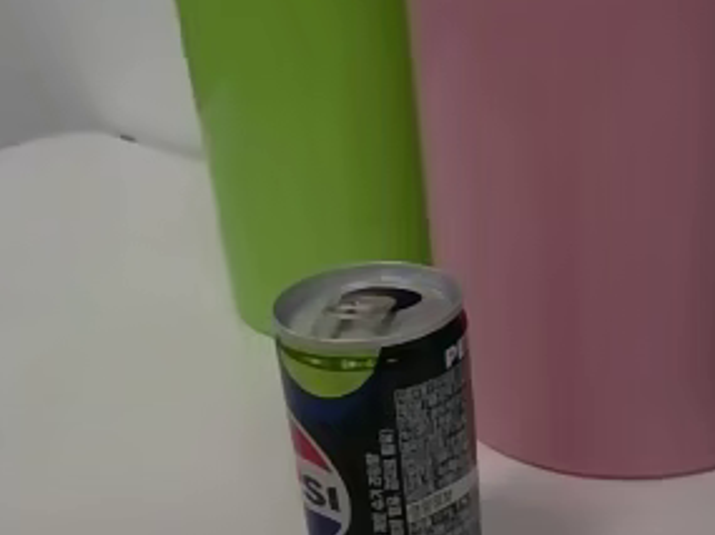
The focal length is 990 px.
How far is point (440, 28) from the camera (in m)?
0.320
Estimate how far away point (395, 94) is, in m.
0.420
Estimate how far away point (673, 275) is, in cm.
32.3
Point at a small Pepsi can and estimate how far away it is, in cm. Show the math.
Location: (380, 405)
Endpoints: (296, 470), (474, 442)
Size in pixels = √((474 - 296)² + (470 - 442)²) = 180 px
True size ≈ 5.0 cm
Depth = focal length · true size / size in pixels = 990 · 5.0 / 180 = 27.5 cm
